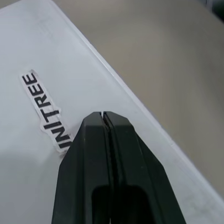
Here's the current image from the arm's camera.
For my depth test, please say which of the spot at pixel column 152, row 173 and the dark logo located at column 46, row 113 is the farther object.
the dark logo located at column 46, row 113

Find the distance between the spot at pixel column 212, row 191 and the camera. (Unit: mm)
94 millimeters

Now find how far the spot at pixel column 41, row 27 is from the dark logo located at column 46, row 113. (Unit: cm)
6.4 centimeters

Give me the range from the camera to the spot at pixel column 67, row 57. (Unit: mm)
123 millimeters

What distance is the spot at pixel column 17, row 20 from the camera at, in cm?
14.0 centimeters

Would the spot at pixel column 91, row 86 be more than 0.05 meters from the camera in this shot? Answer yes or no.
yes

